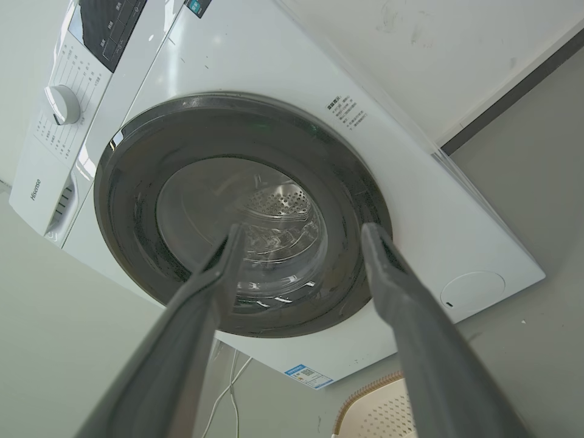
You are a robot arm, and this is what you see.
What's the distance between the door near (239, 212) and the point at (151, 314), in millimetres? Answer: 976
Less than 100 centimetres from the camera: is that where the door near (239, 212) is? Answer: yes
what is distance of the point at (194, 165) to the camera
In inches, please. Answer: 19
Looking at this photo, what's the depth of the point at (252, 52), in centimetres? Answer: 36
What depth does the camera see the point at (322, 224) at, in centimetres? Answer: 52
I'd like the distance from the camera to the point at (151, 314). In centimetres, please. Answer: 129
